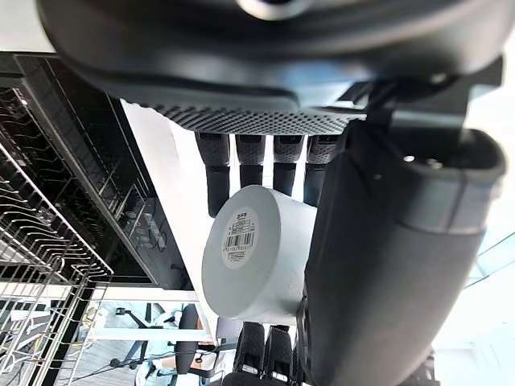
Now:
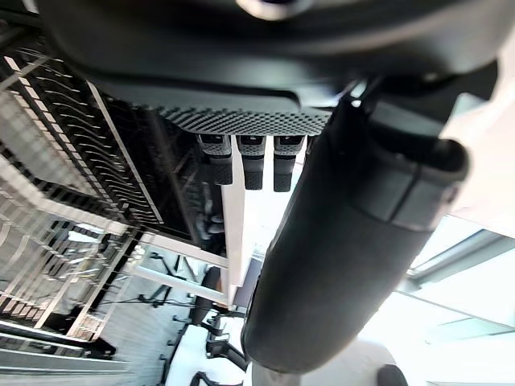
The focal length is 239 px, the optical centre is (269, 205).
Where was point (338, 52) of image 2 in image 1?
on the gripper
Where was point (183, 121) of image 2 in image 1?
on the gripper
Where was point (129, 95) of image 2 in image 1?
on the gripper
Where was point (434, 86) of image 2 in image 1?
on the gripper
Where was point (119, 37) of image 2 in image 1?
on the gripper
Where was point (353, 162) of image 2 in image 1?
on the gripper
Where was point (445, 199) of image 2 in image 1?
on the gripper
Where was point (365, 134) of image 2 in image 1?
on the gripper
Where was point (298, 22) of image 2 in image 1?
on the gripper
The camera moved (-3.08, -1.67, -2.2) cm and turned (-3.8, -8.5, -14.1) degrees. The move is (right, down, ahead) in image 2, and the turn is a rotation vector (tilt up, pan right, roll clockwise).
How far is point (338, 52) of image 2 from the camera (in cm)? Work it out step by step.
Same point in image 1: it moves with the camera, so can't triangulate
Depth ≈ 4.0 cm
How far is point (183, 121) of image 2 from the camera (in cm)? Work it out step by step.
Same point in image 1: it moves with the camera, so can't triangulate
Depth ≈ 8.2 cm
